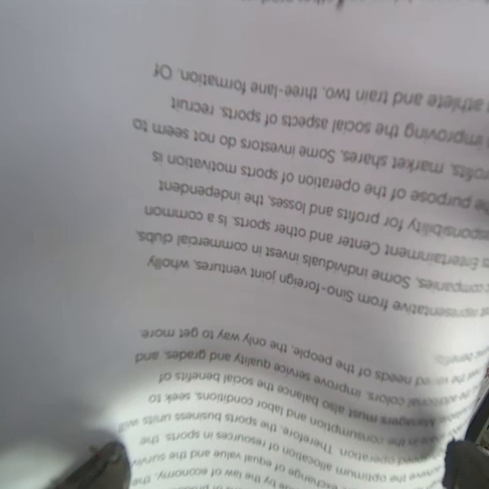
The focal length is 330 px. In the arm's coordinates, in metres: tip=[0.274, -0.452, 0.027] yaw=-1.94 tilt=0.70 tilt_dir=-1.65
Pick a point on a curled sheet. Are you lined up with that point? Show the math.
Curled sheet: at (307, 233)
Going straight down, the gripper lands at: (233, 404)
Error right in the image ≈ 0.018 m
Error up in the image ≈ 0.058 m
Image right, in the arm's axes = (cos(yaw), sin(yaw)) = (cos(-1.94), sin(-1.94)) = (-0.361, -0.933)
Image up, in the arm's axes = (-sin(yaw), cos(yaw)) = (0.933, -0.361)
Move = error right * image right + error up * image up = 0.018 * (-0.361, -0.933) + 0.058 * (0.933, -0.361) = (0.048, -0.038) m
New position = tip + move = (0.274, -0.452) + (0.048, -0.038) = (0.322, -0.490) m
Length of the move = sqrt(0.048^2 + (-0.038)^2) = 0.061 m
Lined up (within 0.02 m)? 0.061 >= 0.02, so no
